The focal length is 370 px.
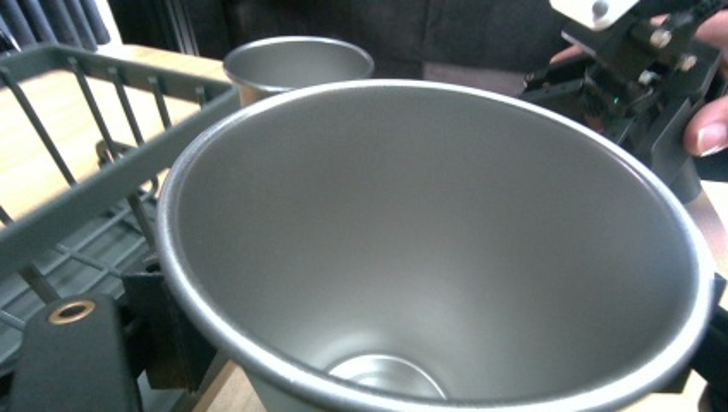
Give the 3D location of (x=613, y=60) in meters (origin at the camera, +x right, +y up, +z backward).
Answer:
(0.126, 0.072, -0.184)

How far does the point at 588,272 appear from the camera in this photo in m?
0.073

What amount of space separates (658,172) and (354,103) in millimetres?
186

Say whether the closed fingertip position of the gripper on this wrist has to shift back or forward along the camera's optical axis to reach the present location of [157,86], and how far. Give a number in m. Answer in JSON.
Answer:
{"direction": "forward", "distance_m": 0.025}

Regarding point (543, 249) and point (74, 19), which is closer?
point (543, 249)

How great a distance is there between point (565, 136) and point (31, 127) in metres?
0.386

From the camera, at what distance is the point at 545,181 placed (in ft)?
0.270

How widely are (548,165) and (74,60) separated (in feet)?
0.566

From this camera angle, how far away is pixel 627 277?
0.207 feet

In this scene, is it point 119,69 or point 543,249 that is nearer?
point 543,249

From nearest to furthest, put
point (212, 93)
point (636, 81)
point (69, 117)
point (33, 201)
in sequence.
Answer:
point (212, 93) < point (636, 81) < point (33, 201) < point (69, 117)

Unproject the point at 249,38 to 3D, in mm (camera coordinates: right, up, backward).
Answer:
(-384, 570, -1264)

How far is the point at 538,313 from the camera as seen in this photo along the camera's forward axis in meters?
0.083

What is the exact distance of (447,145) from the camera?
91 millimetres

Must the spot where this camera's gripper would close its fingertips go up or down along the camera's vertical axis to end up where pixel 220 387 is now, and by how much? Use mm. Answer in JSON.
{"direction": "down", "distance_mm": 69}

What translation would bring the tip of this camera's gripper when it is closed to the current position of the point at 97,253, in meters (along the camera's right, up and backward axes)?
(-0.122, -0.013, -0.043)

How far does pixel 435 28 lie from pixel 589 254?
1.071 meters

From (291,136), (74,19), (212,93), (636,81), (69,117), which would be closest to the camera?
(291,136)

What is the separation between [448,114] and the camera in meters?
0.088

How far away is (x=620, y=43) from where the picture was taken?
17.7 cm

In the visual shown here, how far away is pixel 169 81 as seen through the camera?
136mm

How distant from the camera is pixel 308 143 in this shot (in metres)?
0.083

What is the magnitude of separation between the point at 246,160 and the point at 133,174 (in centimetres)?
4.5

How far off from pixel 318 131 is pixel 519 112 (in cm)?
4.5

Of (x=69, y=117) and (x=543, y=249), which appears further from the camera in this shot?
(x=69, y=117)

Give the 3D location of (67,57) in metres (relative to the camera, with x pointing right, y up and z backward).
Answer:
(-0.116, 0.058, -0.145)

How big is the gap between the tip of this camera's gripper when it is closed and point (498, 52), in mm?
1043
